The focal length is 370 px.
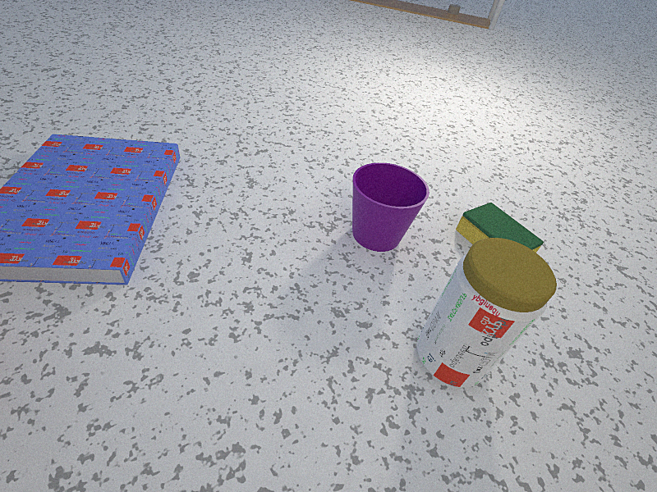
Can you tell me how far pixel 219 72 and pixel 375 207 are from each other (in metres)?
0.592

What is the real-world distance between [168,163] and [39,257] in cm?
19.8

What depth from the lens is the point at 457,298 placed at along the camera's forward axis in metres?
0.288

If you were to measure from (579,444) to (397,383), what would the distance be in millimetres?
163

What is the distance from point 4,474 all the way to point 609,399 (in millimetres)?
506

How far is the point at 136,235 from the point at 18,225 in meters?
0.120

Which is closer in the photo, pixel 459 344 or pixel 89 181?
pixel 459 344

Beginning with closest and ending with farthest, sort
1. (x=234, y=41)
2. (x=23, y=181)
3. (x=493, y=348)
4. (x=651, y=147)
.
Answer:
(x=493, y=348) → (x=23, y=181) → (x=651, y=147) → (x=234, y=41)

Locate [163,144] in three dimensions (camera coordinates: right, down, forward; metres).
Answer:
(-0.237, -0.146, 0.531)

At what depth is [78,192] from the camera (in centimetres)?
43.8

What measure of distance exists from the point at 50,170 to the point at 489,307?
1.704ft

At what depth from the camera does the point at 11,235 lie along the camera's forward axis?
0.378 metres

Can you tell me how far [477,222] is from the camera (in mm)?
477

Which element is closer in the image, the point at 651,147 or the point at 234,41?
the point at 651,147

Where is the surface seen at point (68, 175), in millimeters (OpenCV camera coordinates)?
(-321, -87, 457)

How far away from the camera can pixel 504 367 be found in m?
0.367

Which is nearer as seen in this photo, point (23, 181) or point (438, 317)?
point (438, 317)

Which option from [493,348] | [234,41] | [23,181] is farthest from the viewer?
[234,41]

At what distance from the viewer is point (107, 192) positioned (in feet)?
1.456

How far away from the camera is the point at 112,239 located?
0.392 m

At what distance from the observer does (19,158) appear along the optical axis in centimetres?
50.7

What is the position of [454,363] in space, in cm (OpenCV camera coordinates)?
(10.9, 10.2, 31.9)

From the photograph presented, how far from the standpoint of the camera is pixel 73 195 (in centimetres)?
43.2
